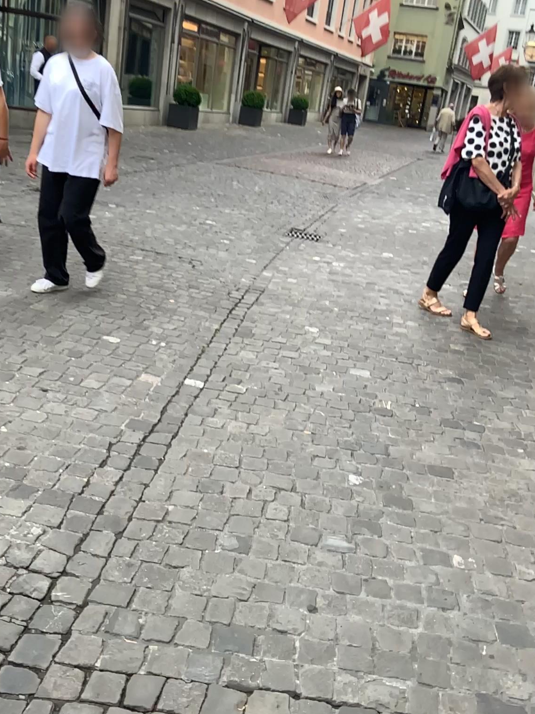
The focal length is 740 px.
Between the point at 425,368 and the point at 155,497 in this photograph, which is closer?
the point at 155,497

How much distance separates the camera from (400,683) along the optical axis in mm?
1840

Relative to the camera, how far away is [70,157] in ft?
13.7

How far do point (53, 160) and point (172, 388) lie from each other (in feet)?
5.46

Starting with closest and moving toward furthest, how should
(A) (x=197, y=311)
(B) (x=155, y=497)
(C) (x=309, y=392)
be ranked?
1. (B) (x=155, y=497)
2. (C) (x=309, y=392)
3. (A) (x=197, y=311)

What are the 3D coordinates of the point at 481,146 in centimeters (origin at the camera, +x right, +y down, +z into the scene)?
(138, -136, 475)

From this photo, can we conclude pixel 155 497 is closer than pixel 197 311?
Yes

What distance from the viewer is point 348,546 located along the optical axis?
7.77 feet

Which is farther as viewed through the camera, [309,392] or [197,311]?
[197,311]

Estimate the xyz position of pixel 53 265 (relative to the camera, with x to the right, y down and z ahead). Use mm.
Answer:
(-1287, -546, 4440)

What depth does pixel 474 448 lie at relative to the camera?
10.5 ft

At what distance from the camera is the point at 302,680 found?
1809 mm

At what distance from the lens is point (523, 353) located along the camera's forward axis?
15.3 feet

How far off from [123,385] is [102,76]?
1851mm

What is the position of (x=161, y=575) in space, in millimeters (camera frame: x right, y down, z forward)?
(-296, 610, 2129)

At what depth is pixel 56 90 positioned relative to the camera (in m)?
4.09

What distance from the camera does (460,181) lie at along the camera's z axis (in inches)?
191

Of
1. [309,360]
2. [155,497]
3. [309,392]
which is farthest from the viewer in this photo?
[309,360]

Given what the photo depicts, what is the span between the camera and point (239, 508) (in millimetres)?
2524

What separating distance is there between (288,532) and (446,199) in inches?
126

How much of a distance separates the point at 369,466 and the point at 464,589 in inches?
30.0

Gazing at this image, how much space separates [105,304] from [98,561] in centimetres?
250

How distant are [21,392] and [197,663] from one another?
65.0 inches
